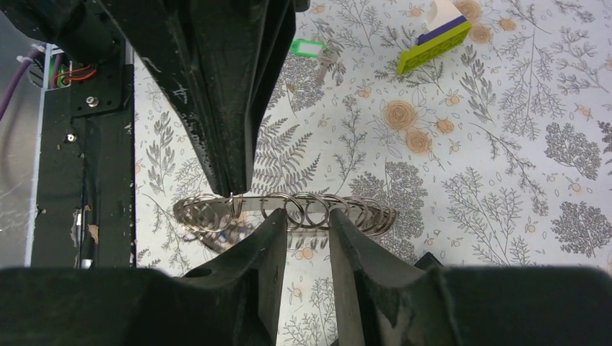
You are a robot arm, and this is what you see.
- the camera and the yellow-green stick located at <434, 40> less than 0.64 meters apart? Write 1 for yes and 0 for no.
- 1
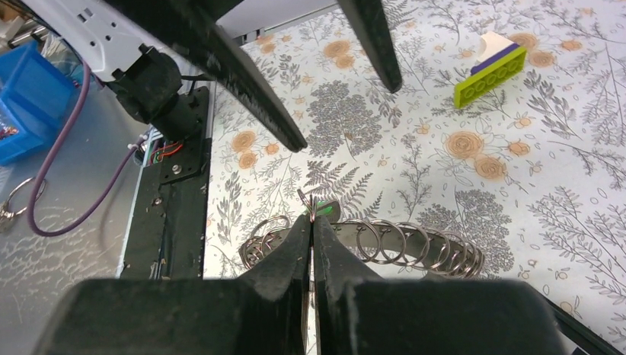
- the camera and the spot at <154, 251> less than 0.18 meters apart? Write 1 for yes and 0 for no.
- 0
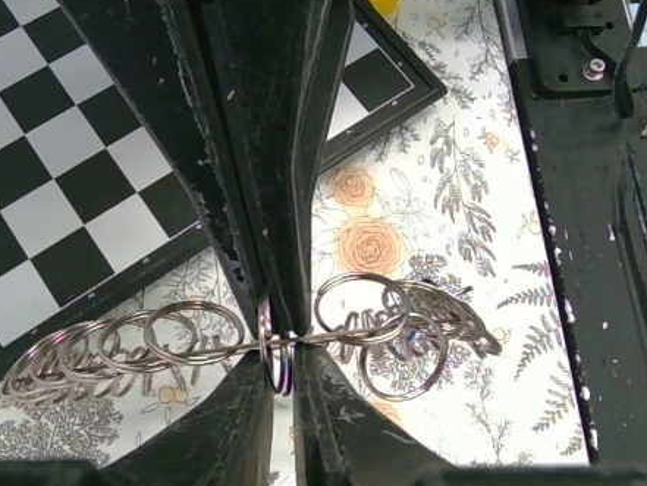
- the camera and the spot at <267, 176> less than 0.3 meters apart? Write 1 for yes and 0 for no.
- 1
